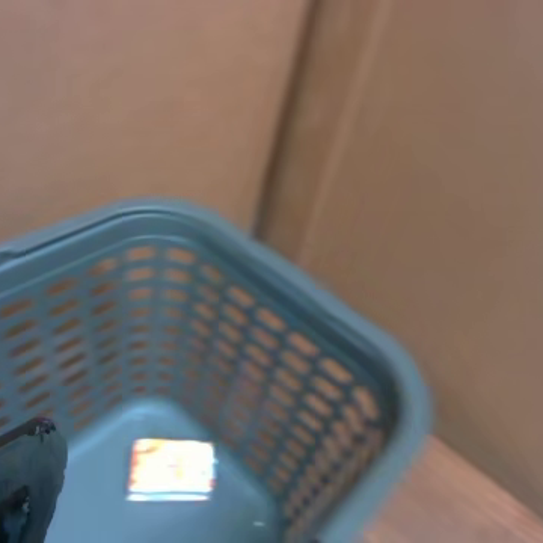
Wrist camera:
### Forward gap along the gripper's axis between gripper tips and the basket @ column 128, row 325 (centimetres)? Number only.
31.9

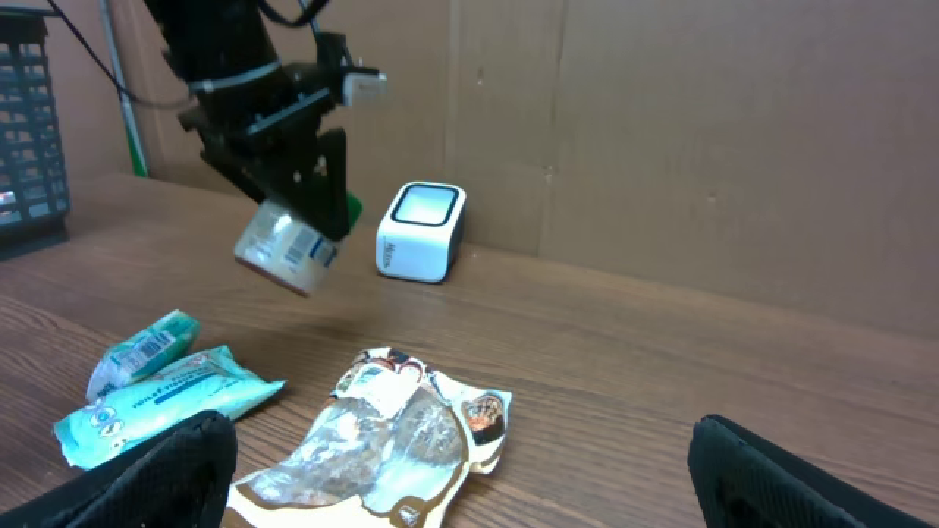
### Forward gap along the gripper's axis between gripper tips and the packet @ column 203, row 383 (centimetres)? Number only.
20.3

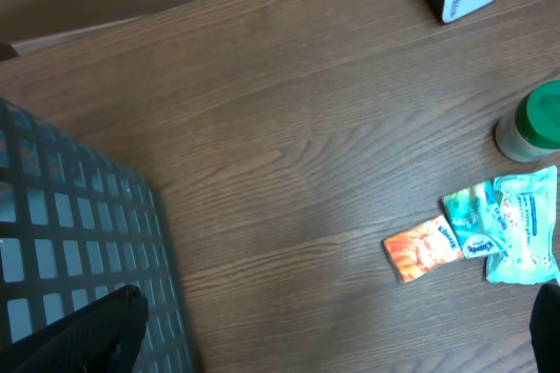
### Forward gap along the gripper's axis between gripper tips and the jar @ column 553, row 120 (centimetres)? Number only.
25.4

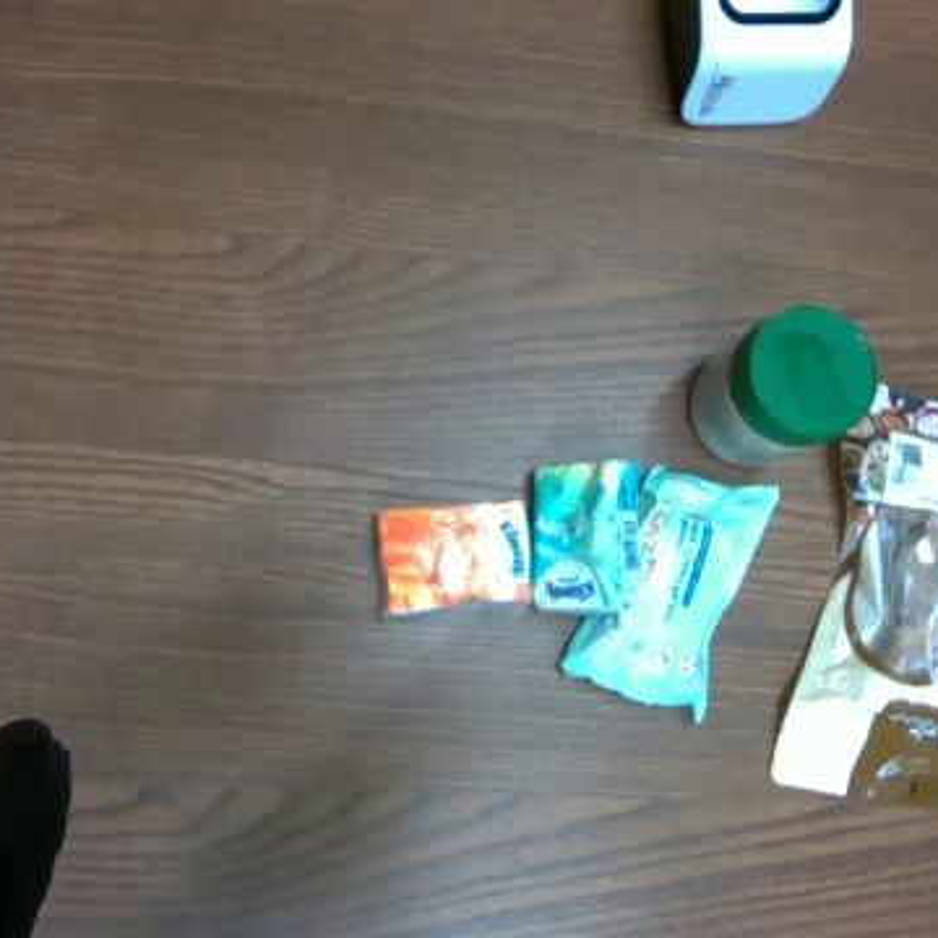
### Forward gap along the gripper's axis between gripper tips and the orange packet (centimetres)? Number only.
28.6

